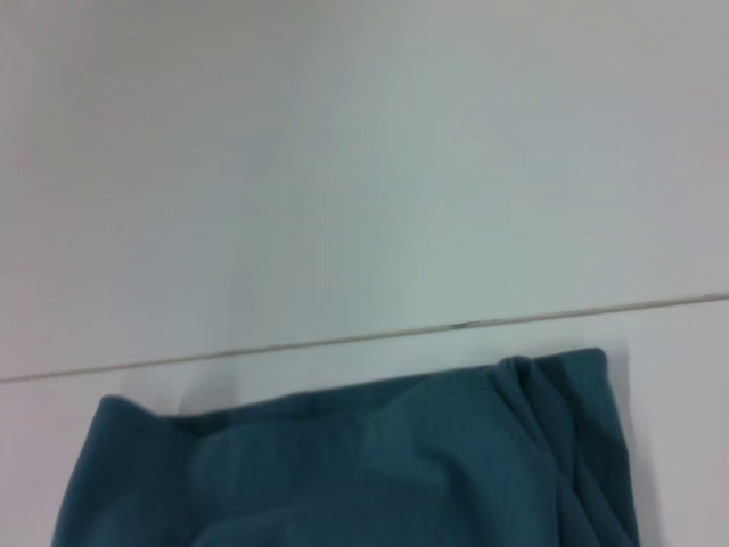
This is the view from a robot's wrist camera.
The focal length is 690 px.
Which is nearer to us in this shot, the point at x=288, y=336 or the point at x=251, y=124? The point at x=288, y=336
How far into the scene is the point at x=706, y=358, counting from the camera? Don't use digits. Thirty centimetres
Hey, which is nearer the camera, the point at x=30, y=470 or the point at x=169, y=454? The point at x=169, y=454
